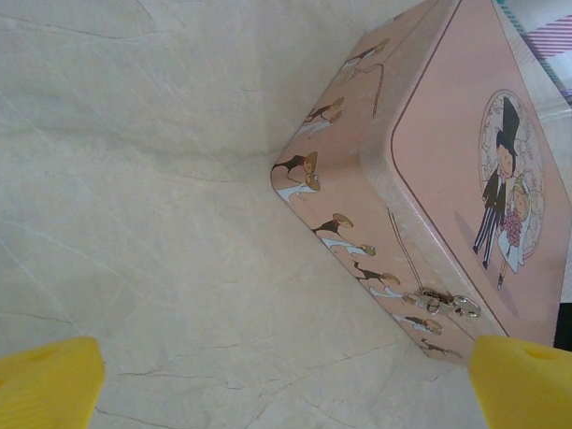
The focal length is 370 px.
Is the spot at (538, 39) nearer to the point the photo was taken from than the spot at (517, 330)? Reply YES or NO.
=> NO
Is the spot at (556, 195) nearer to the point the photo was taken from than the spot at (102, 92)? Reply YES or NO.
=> NO
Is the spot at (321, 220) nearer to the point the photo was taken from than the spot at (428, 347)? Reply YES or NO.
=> YES
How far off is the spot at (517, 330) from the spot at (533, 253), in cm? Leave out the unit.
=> 6.1
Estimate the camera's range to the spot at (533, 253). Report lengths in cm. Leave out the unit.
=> 26.3
